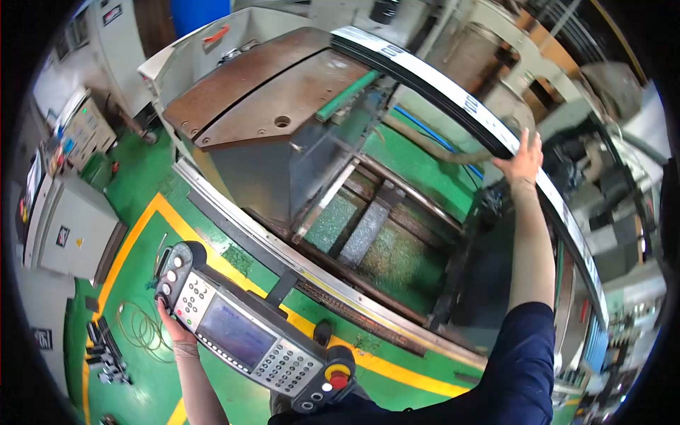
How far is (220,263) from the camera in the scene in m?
1.270

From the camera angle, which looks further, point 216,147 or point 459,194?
point 459,194

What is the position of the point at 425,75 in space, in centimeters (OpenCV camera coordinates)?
(19.4, -34.1, 43.0)

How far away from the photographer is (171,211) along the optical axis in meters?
1.307

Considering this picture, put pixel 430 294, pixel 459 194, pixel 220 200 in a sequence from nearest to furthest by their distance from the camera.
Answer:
1. pixel 220 200
2. pixel 430 294
3. pixel 459 194

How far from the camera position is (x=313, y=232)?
1.505m

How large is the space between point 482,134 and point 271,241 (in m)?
0.902

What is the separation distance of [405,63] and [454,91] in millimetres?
143

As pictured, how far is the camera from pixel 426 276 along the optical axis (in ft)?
5.133

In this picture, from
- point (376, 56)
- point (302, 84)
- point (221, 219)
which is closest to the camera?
point (302, 84)

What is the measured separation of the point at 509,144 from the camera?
0.435 metres

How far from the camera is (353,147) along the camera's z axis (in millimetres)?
1110

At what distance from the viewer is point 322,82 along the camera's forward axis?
1.345 ft

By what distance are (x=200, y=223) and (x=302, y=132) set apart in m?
1.382

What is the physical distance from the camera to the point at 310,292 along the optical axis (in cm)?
114.0

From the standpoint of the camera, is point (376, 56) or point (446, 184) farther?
point (446, 184)

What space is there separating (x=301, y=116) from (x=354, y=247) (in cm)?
107.6

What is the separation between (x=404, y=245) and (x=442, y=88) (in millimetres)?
1351

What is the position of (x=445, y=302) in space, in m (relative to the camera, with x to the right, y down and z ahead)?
(0.530, 0.470, 1.007)

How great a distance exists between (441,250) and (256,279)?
135.4 cm

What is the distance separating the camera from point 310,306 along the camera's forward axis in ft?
4.462

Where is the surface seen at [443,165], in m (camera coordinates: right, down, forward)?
(1.033, -0.521, 2.103)

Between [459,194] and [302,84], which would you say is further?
[459,194]
